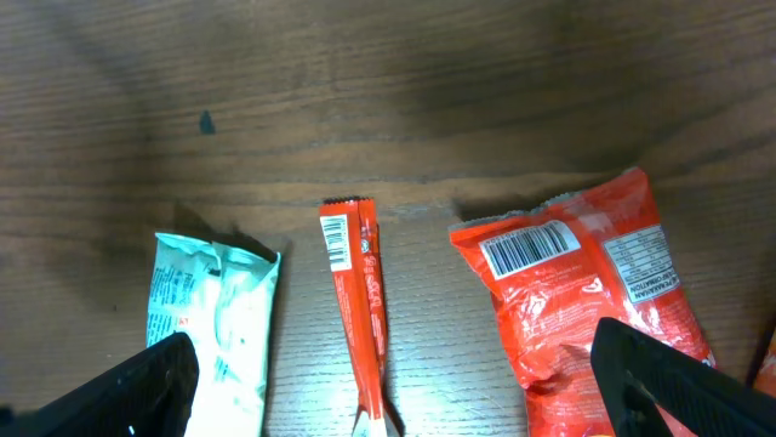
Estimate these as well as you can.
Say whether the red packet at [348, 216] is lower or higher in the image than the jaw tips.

In the image, the red packet at [348, 216] appears higher than the jaw tips.

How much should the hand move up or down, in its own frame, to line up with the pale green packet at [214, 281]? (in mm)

You'd move 58 mm down.

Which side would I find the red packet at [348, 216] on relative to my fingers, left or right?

Looks like left.

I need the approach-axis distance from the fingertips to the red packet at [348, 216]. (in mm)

142 mm from the fingertips.

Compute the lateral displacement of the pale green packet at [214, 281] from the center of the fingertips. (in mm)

Looks like 100 mm to the left.

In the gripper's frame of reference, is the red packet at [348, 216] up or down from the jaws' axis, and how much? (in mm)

Go 26 mm down.

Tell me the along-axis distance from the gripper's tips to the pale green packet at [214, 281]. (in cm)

Looks like 11.9 cm.

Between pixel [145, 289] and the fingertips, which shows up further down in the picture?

In the picture, the fingertips appear further down.

